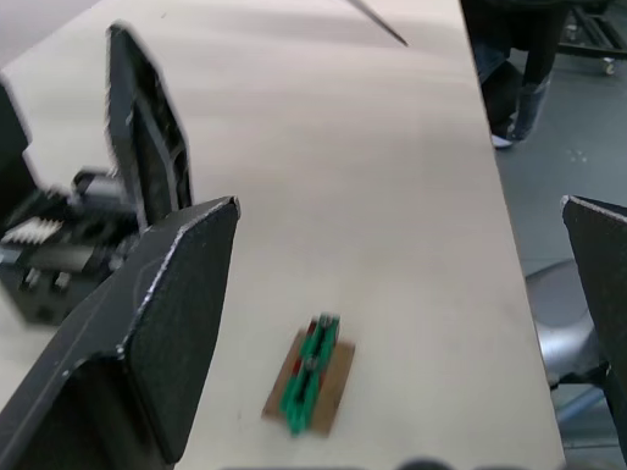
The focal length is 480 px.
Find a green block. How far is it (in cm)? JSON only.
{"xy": [311, 371], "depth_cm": 19.3}
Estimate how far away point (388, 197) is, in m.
0.300
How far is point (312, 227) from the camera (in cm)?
27.7
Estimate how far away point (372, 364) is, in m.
0.212
